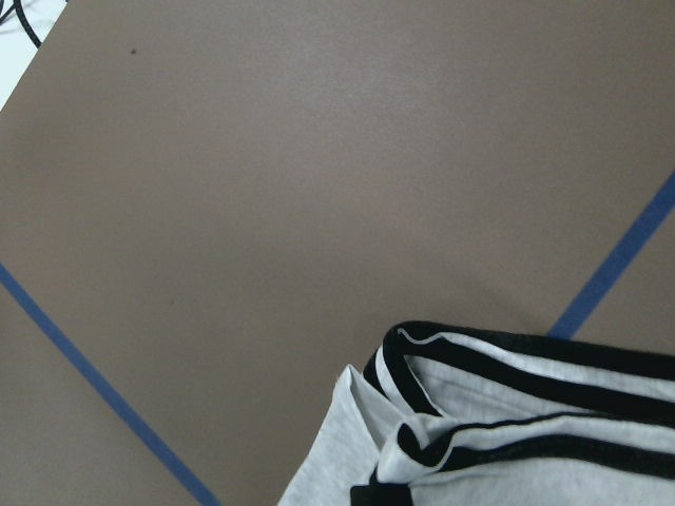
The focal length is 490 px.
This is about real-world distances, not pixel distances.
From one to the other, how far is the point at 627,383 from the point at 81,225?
0.34 metres

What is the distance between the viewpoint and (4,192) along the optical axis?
35.9 centimetres

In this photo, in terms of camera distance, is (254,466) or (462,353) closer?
(462,353)

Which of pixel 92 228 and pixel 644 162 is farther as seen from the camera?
pixel 92 228

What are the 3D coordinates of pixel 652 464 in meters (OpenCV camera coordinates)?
(0.143, 0.097, 0.221)

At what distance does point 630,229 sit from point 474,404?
114mm

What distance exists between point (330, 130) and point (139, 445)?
0.739 ft

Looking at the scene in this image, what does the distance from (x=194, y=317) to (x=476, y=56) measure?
22.3 centimetres

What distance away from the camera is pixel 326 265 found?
0.912ft

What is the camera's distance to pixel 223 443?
11.23 inches

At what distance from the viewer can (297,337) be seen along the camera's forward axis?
279 millimetres

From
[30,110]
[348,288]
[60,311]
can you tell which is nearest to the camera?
[348,288]

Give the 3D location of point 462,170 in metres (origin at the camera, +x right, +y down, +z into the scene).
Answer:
(0.066, -0.043, 0.259)

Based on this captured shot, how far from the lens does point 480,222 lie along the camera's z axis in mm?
251

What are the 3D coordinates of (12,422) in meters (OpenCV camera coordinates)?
(-0.223, 0.117, 0.331)

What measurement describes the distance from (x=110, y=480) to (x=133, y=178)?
193 mm

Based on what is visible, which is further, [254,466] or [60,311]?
[60,311]

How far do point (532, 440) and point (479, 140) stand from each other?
0.15 m

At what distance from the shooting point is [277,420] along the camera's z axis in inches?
10.93

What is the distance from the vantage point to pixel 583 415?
9.10 inches

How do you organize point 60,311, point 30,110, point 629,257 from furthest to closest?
point 30,110, point 60,311, point 629,257

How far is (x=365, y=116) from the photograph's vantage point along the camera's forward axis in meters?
0.28

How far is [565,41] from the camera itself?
25.5cm
